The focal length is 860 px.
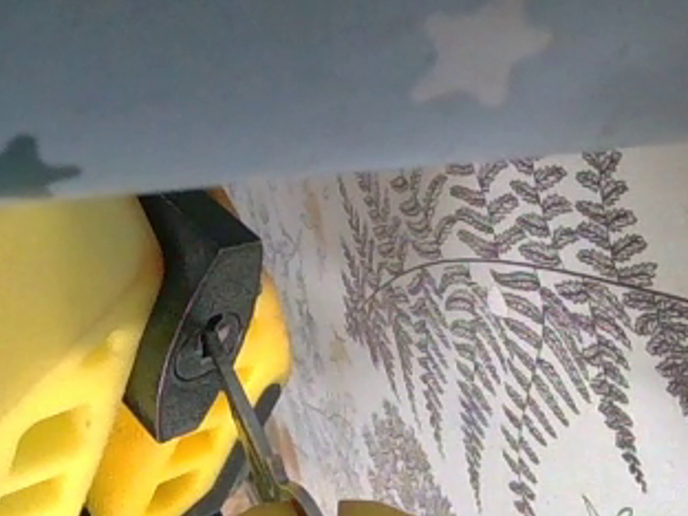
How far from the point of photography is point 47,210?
4.01 inches

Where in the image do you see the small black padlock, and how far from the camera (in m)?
[190,312], 0.103 m

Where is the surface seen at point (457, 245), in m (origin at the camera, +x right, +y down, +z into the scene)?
(0.021, -0.002, 0.159)

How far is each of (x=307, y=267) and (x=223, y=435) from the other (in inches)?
5.80

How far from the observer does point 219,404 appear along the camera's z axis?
0.130m

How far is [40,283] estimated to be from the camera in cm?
10.0

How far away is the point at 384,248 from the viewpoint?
0.201 metres

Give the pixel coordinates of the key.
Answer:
(254, 442)

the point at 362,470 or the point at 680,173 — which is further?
the point at 362,470

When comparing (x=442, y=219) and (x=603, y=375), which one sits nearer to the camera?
(x=603, y=375)

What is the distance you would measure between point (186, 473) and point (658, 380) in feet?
0.239

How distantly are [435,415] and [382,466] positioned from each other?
0.207 feet

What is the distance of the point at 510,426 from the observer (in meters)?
0.155

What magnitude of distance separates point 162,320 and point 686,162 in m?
0.062

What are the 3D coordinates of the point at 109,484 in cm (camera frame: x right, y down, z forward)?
(-3.5, 3.4, 12.9)

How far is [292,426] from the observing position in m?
0.389

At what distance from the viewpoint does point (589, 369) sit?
124 millimetres

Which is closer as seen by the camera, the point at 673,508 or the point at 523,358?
the point at 673,508

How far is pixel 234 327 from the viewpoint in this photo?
0.111 meters
